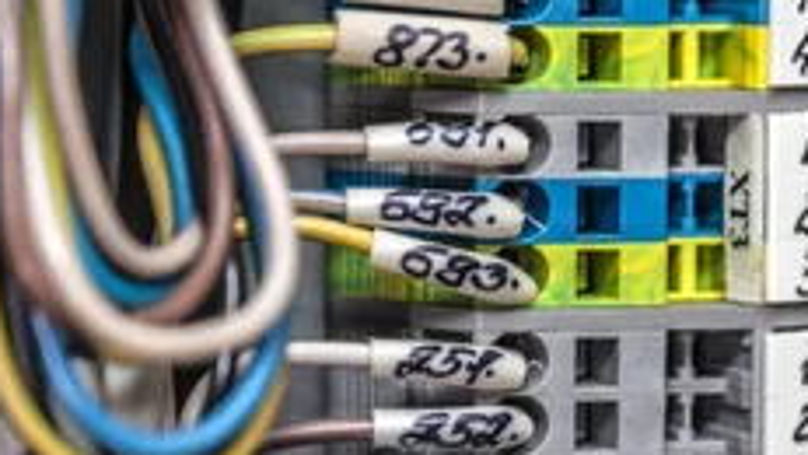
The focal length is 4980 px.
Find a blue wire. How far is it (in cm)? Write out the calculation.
Pixel: (159, 439)
Edges: (50, 397), (260, 404)
Span in pixels = sqrt((260 - 50)^2 + (404 - 397)^2) = 210 px
True span ≈ 1.8 cm
Depth = focal length * true span / span in pixels = 4980 * 1.8 / 210 = 42.7 cm
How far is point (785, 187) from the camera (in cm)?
47.9
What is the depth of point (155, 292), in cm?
41.7
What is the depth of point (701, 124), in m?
0.483
